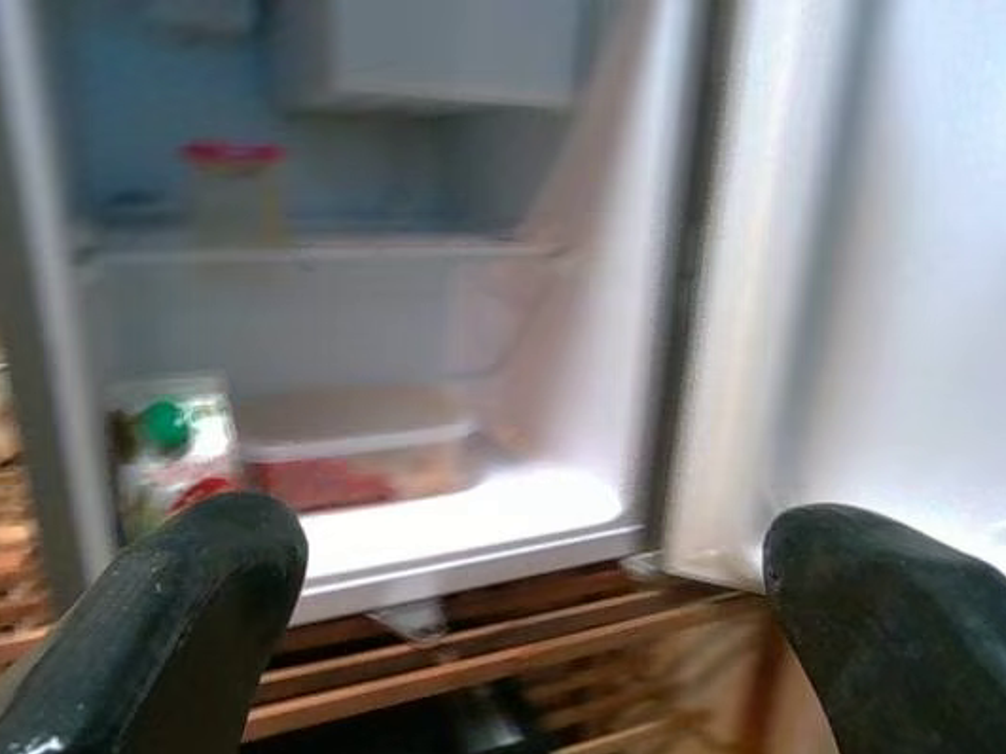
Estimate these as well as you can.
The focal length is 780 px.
Guess how far the green cap is from the lens.
Around 45.8cm

gripper aperture needed for the green cap?
Around 2.6cm

Depth of the red lid from the viewer?
Around 47.6cm

